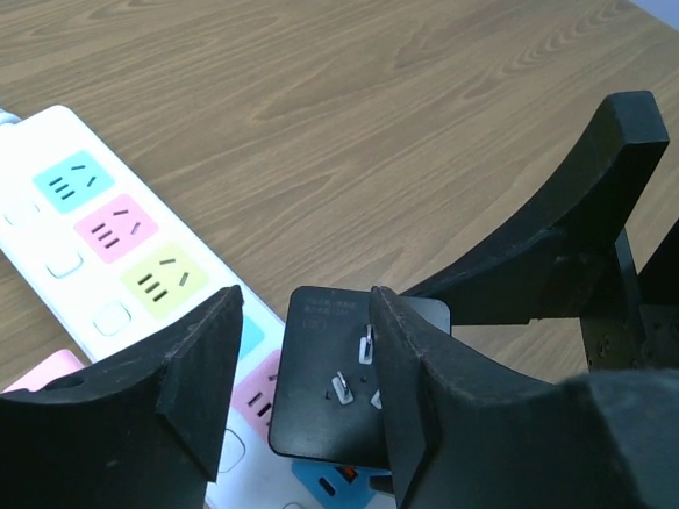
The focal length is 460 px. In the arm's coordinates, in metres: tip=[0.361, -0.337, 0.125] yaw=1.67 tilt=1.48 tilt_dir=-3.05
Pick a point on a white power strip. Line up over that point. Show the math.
White power strip: pixel (108, 257)
Going straight down, the gripper lands at: (301, 316)
Error right in the image ≈ -0.098 m
Error up in the image ≈ 0.055 m
Image right, in the arm's axes = (cos(yaw), sin(yaw)) = (cos(1.67), sin(1.67)) = (-0.099, 0.995)
Image up, in the arm's axes = (-sin(yaw), cos(yaw)) = (-0.995, -0.099)
Move = error right × image right + error up × image up = -0.098 × (-0.099, 0.995) + 0.055 × (-0.995, -0.099) = (-0.045, -0.103) m
Goal = tip + move = (0.361, -0.337) + (-0.045, -0.103) = (0.316, -0.440) m
Length of the move = √((-0.045)² + (-0.103)²) = 0.112 m
Lined up before moving (within 0.02 m)? 0.112 ≥ 0.02, so no
